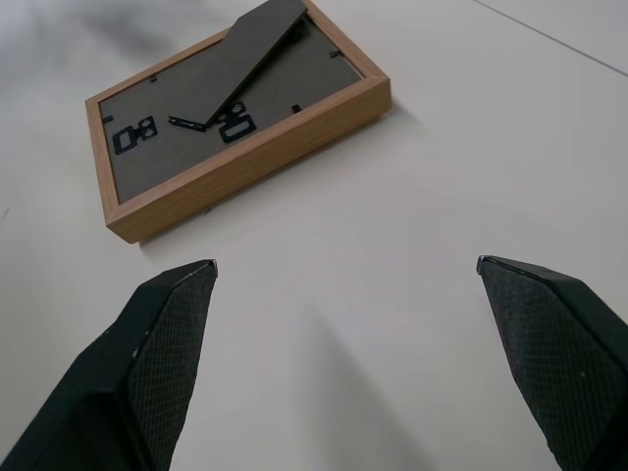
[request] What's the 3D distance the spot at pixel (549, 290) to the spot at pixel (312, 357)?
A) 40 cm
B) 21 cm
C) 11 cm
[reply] C
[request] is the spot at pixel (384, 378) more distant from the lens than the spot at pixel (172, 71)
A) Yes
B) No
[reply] B
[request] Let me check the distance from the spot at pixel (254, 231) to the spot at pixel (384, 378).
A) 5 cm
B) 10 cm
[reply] B
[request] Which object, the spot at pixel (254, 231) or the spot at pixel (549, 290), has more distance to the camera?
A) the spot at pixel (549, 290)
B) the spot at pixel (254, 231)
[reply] B
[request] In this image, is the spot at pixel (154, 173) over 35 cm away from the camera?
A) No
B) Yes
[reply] A
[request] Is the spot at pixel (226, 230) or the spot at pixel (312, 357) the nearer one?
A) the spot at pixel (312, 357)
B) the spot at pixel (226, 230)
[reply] A
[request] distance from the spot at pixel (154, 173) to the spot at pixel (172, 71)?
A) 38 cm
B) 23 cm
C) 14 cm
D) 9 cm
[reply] D
